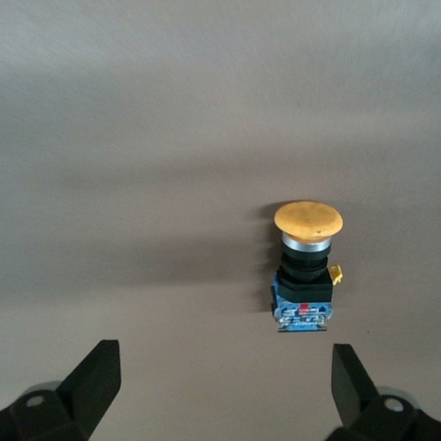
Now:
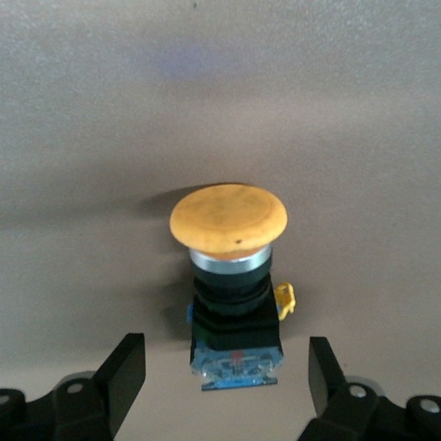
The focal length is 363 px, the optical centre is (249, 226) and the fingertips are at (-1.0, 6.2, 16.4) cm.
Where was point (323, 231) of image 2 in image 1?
[359, 233]
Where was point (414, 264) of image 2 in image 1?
[418, 259]
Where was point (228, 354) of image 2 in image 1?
[299, 305]
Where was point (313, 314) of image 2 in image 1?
[350, 289]
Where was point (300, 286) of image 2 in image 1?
[343, 268]
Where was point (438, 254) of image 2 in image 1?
[434, 253]
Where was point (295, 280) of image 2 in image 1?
[340, 263]
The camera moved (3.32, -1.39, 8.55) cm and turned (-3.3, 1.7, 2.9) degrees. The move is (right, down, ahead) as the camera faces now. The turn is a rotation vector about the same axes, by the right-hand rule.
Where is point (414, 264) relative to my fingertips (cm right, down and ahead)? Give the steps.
In image 1: (418, 259)
Lens distortion: small
Corrected for the turn = (418, 259) rotated by (3.3, -1.7, -2.9) degrees = (406, 230)
Disparity in y = 230 - 264 = -34 px
Pixels from centre = 230 - 226 = 4 px
Depth = (focal length * move down - pixels from centre * move ahead) / disparity = (363 * (-1.39) - 4 * 8.55) / (-34) = (-504.57 - 34.2) / (-34) = -538.77 / (-34) = 15.8 cm
Right of the camera = (x - centre x) * depth / focal length = (414 - 249) * 15.8 / 363 = 7.2 cm
Down from the camera = (y - centre y) * depth / focal length = (264 - 226) * 15.8 / 363 = 1.7 cm
From the fingertips = (right, down, depth) - fingertips = (7.2, 1.7, 15.8) - (-1.0, 6.2, 16.4) = (8.2, -4.5, -0.6) cm
Between the fingers? no
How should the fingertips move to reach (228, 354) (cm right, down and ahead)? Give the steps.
In image 1: (299, 305)
Lens distortion: small
Corrected for the turn = (299, 305) rotated by (3.3, -1.7, -2.9) degrees = (291, 281)
Disparity in y = 281 - 354 = -73 px
Pixels from centre = 281 - 226 = 55 px
Depth = (focal length * move down - pixels from centre * move ahead) / disparity = (363 * (-1.39) - 55 * 8.55) / (-73) = (-504.57 - 470.25) / (-73) = -974.82 / (-73) = 13.4 cm
Right of the camera = (x - centre x) * depth / focal length = (228 - 249) * 13.4 / 363 = -0.8 cm
Down from the camera = (y - centre y) * depth / focal length = (354 - 226) * 13.4 / 363 = 4.7 cm
From the fingertips = (right, down, depth) - fingertips = (-0.8, 4.7, 13.4) - (-1.0, 6.2, 16.4) = (0.2, -1.5, -3.0) cm
Between the fingers? maybe
